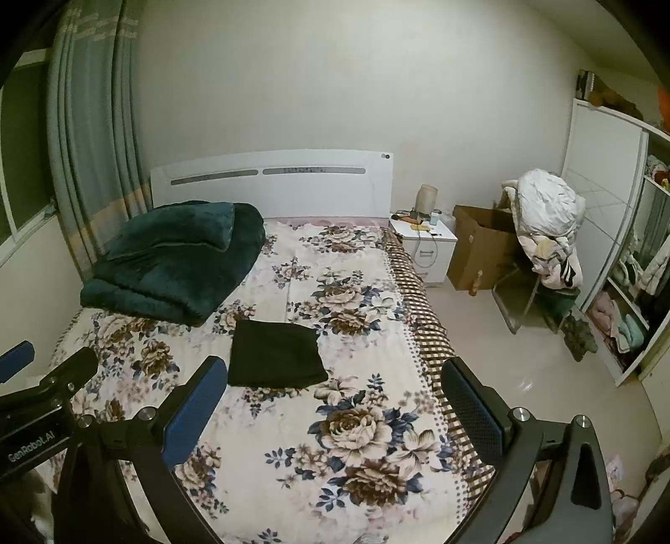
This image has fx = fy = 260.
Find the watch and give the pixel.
Not in frame.
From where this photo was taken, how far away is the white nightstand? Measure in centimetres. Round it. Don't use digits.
One hundred fifty-two centimetres.
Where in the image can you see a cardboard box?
column 481, row 247
